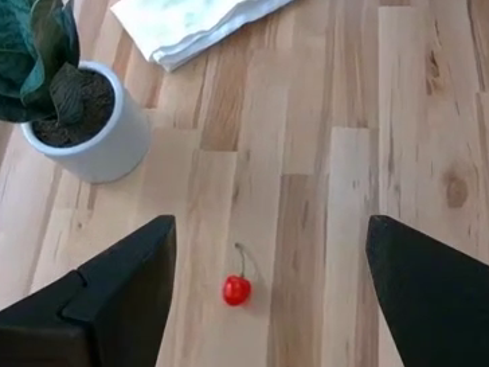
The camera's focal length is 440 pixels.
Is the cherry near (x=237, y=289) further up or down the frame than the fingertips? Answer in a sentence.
In the frame, the cherry near (x=237, y=289) appears further down.
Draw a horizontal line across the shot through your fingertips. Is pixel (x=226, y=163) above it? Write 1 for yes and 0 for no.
1.
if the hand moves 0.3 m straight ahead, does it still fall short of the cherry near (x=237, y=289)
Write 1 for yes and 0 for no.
0
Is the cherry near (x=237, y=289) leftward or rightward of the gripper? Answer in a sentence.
The lateral correction needed for the cherry near (x=237, y=289) is to the left.
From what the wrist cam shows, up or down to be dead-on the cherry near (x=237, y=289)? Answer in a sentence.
The gripper, to aim squarely at the cherry near (x=237, y=289), must move in the image down.
